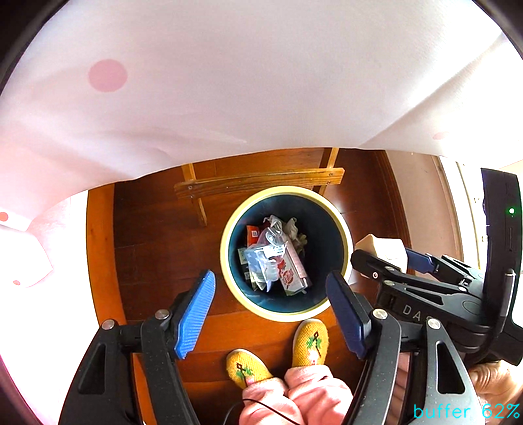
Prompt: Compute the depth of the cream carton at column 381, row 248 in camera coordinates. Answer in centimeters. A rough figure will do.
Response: About 16 cm

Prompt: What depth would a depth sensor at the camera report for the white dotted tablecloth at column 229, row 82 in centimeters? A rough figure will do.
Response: About 5 cm

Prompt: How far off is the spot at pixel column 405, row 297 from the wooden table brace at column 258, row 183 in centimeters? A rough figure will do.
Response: About 40 cm

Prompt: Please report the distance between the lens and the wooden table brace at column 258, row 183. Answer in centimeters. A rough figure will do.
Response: About 46 cm

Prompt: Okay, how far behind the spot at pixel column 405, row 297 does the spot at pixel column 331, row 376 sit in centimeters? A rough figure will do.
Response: About 31 cm

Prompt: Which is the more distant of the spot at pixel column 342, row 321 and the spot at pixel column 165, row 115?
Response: The spot at pixel column 342, row 321

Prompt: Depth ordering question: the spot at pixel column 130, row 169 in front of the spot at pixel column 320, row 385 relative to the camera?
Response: Yes

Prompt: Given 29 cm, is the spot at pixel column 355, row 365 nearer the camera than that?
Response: No

